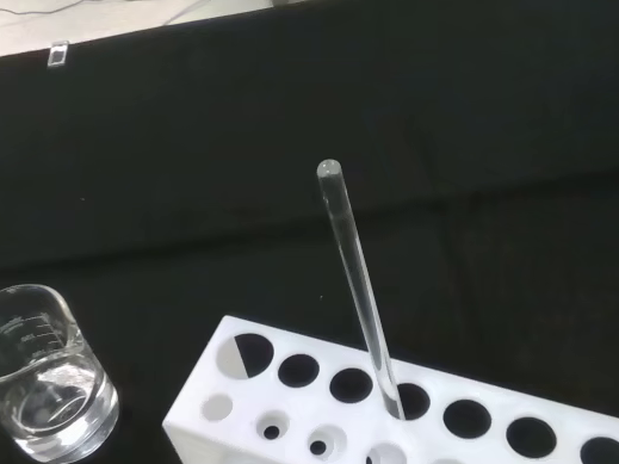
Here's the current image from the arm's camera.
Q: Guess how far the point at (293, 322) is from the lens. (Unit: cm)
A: approximately 50.0 centimetres
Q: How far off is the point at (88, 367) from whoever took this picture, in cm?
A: approximately 42.7 centimetres
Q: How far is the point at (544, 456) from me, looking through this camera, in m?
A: approximately 0.332 metres
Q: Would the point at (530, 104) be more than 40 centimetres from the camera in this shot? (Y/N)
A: Y
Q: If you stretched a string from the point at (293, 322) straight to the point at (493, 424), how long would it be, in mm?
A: approximately 192 millimetres
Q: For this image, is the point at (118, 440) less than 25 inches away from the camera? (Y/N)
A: Y
